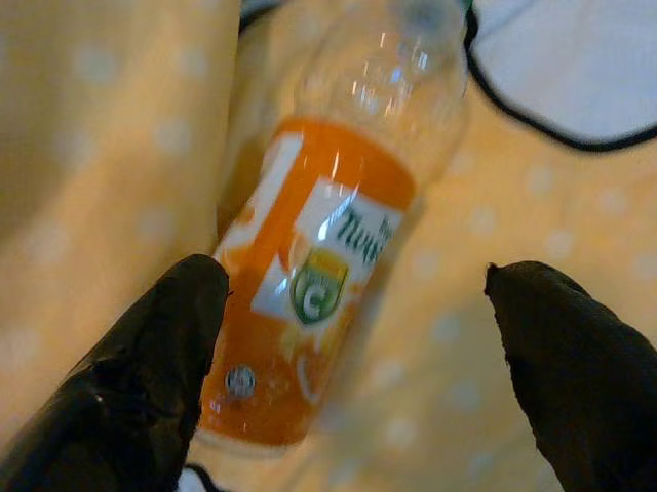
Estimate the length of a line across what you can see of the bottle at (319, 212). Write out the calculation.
Real span ≈ 4.5 cm
Edges: (259, 183), (385, 245)
Apparent span = sqrt((385 - 259)^2 + (245 - 183)^2) = 140 px
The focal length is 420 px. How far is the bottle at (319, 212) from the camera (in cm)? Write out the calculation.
Depth = focal length * real span / apparent span = 420 * 4.5 / 140 = 13.5 cm
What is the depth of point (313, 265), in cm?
12.3
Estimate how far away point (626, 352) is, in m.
0.065
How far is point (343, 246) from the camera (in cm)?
12.7
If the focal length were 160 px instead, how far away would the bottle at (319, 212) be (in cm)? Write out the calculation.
Depth = focal length * real span / apparent span = 160 * 4.5 / 140 = 5.1 cm
